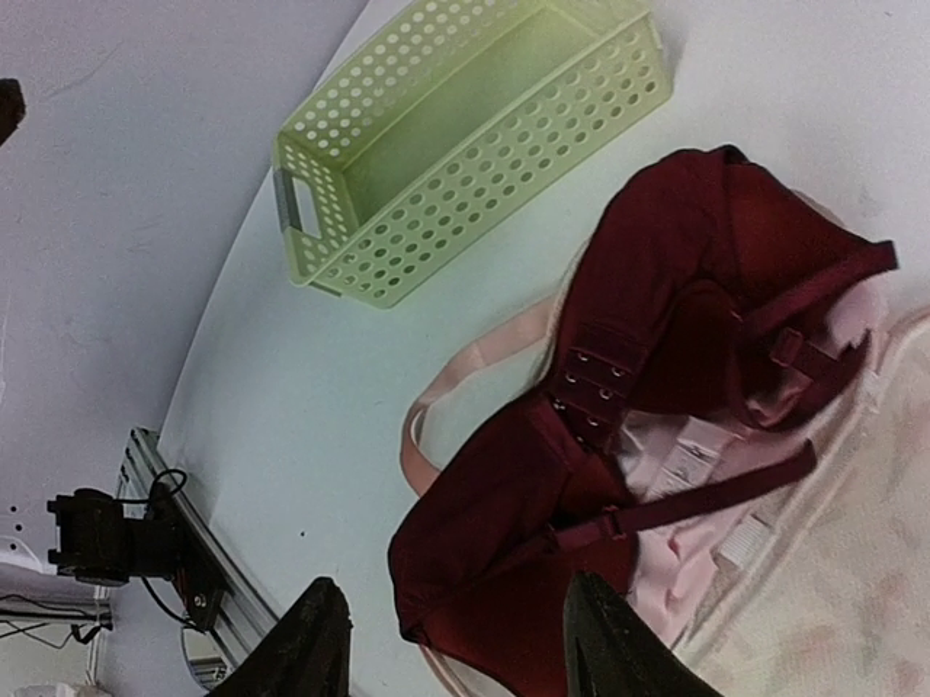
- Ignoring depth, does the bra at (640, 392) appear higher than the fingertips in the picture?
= yes
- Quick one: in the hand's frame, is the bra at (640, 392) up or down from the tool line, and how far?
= down 2.1 cm
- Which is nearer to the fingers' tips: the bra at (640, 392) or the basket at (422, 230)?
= bra
